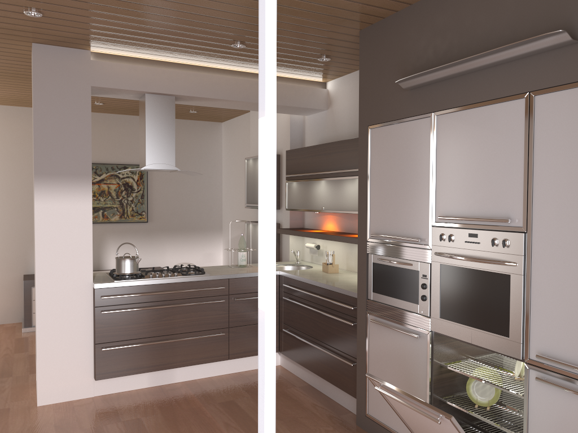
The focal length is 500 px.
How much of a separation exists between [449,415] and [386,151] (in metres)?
1.63

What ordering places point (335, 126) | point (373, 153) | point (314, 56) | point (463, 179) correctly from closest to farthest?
point (463, 179) → point (373, 153) → point (314, 56) → point (335, 126)

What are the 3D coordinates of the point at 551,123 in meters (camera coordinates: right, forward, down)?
(1.13, 2.17, -0.40)

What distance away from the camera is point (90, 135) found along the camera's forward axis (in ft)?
12.7

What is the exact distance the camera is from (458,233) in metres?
2.62

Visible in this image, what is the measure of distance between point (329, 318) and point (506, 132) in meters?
2.01

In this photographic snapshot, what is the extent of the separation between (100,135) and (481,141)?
215 inches

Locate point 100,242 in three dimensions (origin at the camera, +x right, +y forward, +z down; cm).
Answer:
(-252, 671, 34)

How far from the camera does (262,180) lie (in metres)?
0.82

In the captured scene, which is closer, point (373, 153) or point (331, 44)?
point (373, 153)

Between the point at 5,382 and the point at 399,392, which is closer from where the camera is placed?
the point at 399,392

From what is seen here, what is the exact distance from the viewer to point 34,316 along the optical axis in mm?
5881

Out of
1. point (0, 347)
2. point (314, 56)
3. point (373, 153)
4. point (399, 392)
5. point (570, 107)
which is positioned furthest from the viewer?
point (0, 347)

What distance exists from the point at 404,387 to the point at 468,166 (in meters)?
1.39

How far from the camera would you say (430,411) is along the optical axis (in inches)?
88.5

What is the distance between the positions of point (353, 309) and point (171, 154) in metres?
2.00

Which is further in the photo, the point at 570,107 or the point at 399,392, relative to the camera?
the point at 399,392

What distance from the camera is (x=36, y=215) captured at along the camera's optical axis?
3712 millimetres

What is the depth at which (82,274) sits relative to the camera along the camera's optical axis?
3.87m

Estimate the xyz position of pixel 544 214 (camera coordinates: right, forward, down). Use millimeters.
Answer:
(1122, 2199, -9)

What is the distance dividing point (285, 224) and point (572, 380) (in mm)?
3539

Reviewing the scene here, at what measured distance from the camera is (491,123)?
244cm

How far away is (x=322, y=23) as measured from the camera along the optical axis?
10.6 feet
